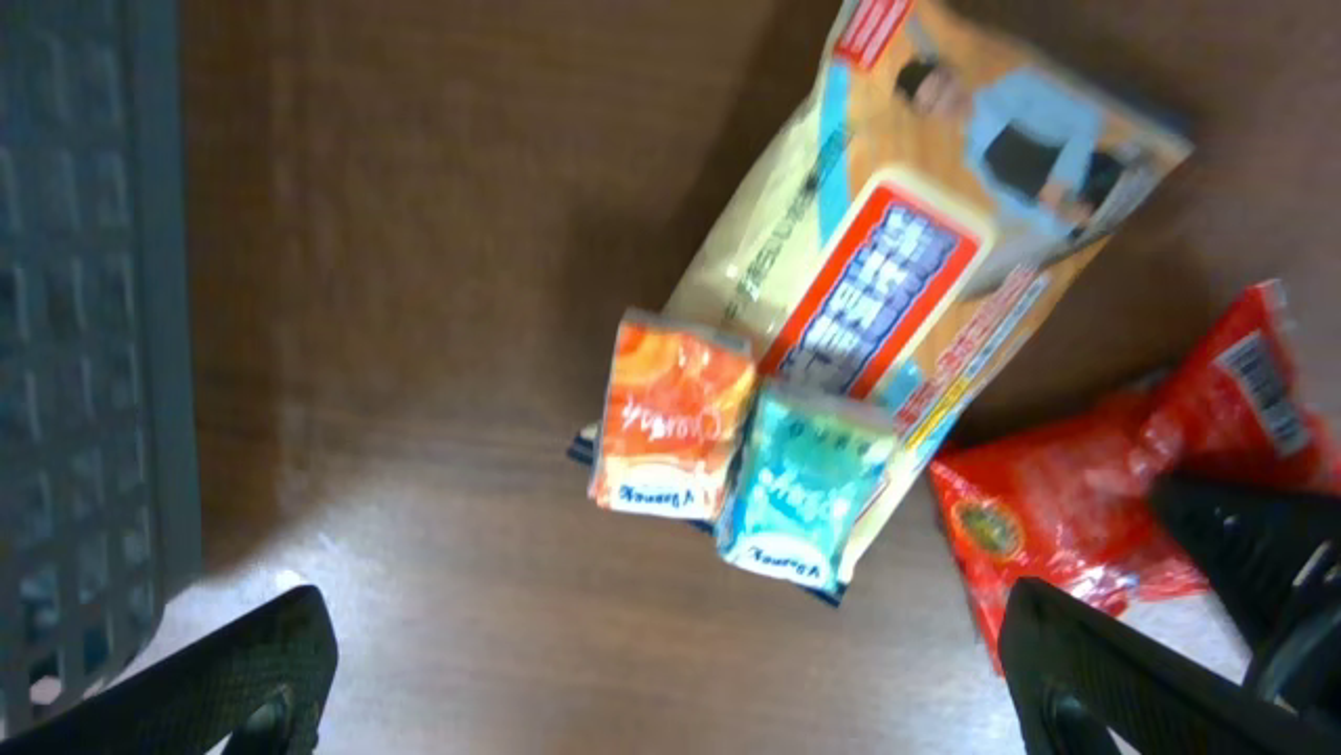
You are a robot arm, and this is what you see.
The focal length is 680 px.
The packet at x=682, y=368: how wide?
50mm.
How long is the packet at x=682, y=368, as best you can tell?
75mm.
